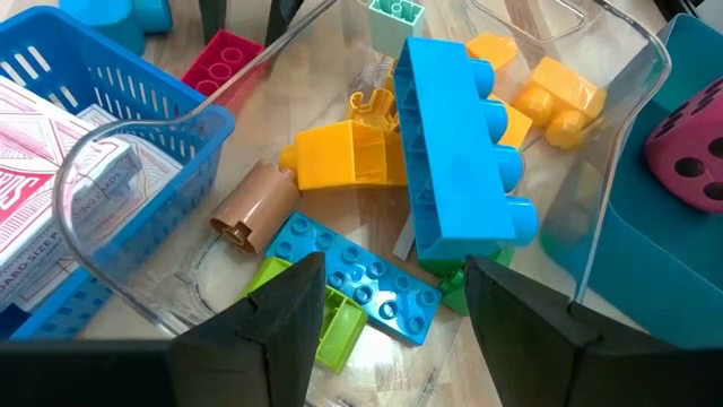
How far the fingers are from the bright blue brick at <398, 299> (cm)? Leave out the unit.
9.7
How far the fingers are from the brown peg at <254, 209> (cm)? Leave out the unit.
10.0
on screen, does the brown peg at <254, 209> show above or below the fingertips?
above
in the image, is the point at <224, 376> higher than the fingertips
no
